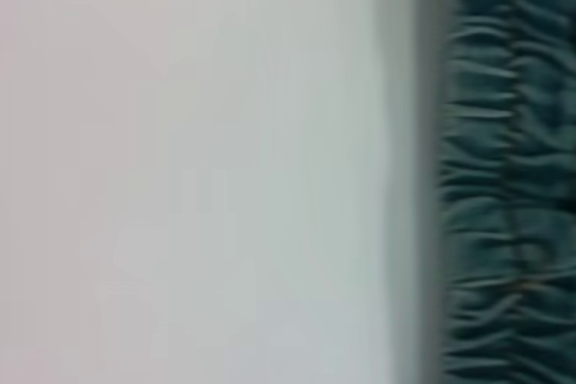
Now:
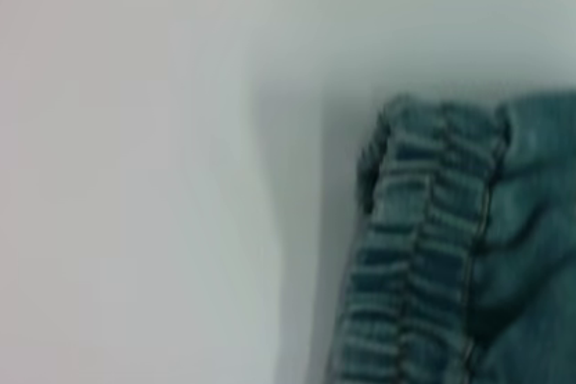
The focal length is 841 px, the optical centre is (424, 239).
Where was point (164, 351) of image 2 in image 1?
[269, 47]
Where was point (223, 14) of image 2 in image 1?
out of view
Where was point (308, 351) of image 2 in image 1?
[406, 65]
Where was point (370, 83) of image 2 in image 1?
out of view
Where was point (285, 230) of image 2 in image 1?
out of view
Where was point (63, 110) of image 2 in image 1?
out of view
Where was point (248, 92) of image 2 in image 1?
out of view
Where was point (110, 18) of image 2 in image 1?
out of view
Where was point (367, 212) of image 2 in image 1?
out of view
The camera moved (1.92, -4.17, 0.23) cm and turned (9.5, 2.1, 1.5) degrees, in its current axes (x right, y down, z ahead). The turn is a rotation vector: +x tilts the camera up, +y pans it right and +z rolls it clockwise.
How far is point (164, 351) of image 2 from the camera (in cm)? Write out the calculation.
In image 1: (269, 47)
Lens distortion: small
Without the rotation = (269, 47) rotated by (-9.5, -2.1, -1.5) degrees = (238, 193)
Disparity in y = 193 - 351 = -158 px
Pixels from centre = 193 - 239 = -46 px
Depth = (focal length * move down - pixels from centre * move ahead) / disparity = (841 * (-4.17) - (-46) * 0.23) / (-158) = (-3506.97 - (-10.58)) / (-158) = -3496.39 / (-158) = 22.1 cm
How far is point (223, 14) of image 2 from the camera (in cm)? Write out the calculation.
In image 1: out of view, so can't triangulate
Depth by eye ~ 26.4 cm
